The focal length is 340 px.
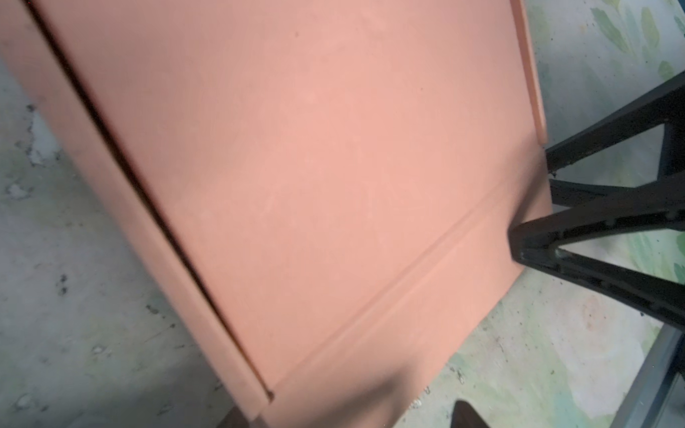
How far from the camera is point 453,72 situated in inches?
4.72

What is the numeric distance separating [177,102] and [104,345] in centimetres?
7.4

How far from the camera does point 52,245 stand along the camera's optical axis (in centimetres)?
10.2

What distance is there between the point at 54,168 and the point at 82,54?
0.205ft

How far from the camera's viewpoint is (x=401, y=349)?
10.6cm

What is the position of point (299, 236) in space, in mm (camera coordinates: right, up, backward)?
(-11, -6, -86)

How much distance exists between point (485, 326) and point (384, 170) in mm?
103

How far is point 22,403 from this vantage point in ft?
0.296

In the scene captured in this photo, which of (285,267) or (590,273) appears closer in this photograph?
(285,267)

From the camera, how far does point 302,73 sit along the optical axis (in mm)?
87

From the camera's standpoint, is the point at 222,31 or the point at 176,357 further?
the point at 176,357

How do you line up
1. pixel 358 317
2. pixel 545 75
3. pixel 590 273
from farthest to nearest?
1. pixel 545 75
2. pixel 590 273
3. pixel 358 317

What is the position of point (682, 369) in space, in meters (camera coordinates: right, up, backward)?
(0.226, -0.096, -0.216)

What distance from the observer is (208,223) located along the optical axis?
0.074 meters

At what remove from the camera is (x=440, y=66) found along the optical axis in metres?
0.116

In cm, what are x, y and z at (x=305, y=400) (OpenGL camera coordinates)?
(-1.0, -4.6, -8.8)

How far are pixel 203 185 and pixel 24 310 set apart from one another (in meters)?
0.070

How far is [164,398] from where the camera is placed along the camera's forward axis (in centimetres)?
10.3

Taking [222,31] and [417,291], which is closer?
[222,31]

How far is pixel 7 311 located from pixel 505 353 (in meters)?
0.190

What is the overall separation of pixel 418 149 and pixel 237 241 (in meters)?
0.064

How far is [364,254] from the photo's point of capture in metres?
0.098

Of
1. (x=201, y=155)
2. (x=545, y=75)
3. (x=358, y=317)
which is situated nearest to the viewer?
(x=201, y=155)
